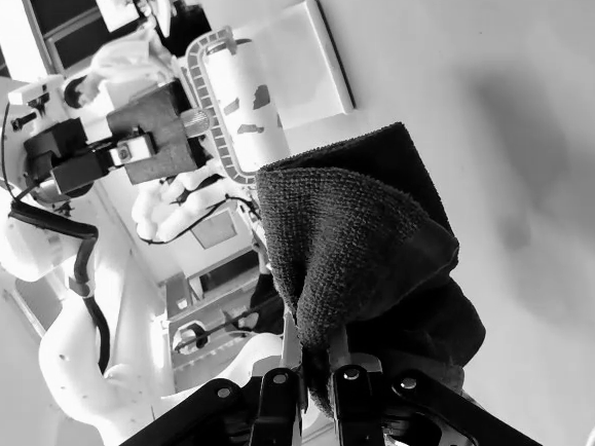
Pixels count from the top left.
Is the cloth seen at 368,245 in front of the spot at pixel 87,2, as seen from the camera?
Yes
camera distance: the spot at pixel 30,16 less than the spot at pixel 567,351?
No
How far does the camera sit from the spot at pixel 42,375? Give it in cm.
About 200.6 centimetres
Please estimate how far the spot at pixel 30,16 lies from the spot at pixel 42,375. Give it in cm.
About 559.4 centimetres
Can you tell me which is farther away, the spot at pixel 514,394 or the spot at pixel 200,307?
The spot at pixel 200,307
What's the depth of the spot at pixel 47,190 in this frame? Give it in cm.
About 37.0 centimetres
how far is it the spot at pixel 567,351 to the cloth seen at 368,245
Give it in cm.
About 19.1 centimetres
